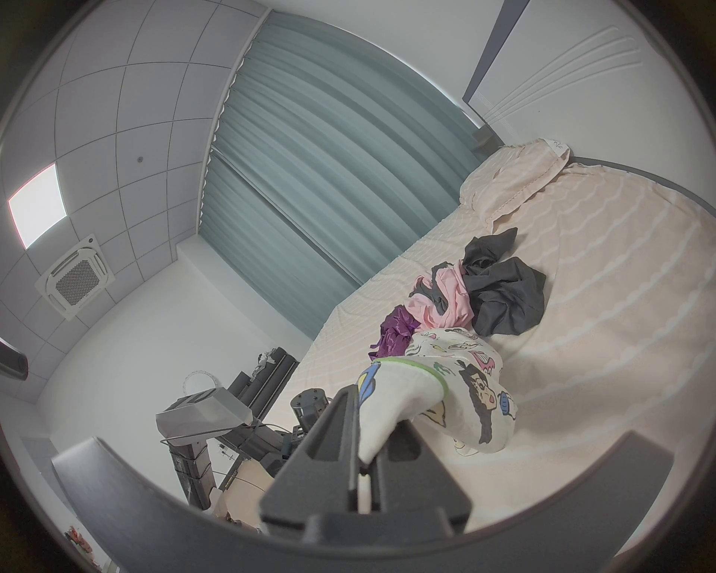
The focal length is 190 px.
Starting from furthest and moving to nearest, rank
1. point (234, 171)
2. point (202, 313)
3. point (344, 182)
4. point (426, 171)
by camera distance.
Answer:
point (202, 313), point (234, 171), point (344, 182), point (426, 171)

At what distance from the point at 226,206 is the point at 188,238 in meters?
1.23

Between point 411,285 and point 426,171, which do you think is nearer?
point 411,285

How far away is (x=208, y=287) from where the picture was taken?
2606mm

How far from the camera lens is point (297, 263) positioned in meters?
2.25

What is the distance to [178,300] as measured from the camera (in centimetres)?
237.9

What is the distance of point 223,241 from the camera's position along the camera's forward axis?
8.411 feet

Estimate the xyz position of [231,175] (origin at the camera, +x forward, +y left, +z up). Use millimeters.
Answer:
(1848, 1501, 1323)

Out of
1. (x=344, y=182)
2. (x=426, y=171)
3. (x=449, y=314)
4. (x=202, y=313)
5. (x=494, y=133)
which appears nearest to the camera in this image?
(x=449, y=314)

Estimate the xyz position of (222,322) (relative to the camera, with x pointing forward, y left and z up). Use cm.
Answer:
(267.6, 214.1, -57.4)

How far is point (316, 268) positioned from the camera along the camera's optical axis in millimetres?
2172

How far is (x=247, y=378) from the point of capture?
7.414 feet

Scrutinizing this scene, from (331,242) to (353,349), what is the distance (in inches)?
51.71

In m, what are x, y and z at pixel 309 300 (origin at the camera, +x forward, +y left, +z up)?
(2.542, 0.639, -0.183)

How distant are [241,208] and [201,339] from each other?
2006 mm

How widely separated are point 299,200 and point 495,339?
1924 millimetres

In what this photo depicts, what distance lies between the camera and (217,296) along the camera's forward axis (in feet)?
8.63

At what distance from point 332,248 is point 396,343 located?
161.0 centimetres

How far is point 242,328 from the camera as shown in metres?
2.83

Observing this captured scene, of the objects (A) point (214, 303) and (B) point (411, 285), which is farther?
(A) point (214, 303)

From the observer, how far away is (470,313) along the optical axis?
1.220 ft

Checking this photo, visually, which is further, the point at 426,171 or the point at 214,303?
the point at 214,303

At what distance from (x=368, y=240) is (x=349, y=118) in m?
1.05
